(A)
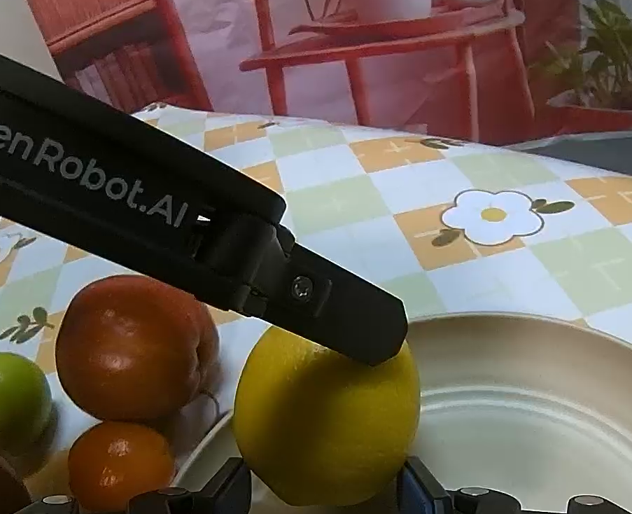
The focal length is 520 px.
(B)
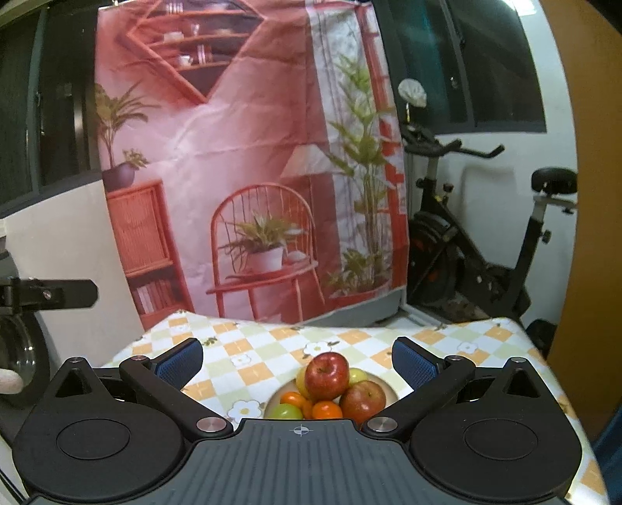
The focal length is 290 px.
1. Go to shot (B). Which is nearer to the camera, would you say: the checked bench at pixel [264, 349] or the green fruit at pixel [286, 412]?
The green fruit.
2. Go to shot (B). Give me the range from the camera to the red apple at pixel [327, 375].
13.8 in.
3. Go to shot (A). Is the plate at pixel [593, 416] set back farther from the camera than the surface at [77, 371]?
No.
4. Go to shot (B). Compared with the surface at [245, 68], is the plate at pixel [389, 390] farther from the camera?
No.
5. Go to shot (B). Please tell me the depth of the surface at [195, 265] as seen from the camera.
39.2 in.
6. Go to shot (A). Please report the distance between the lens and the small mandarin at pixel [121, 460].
6.6 in.
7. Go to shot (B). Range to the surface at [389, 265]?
53.2 in.
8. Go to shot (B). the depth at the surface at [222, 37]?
30.8 in.
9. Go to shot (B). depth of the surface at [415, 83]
55.7 in.
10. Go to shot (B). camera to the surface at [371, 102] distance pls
43.1 in.
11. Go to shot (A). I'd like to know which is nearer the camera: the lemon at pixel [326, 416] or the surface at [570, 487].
The lemon at pixel [326, 416].
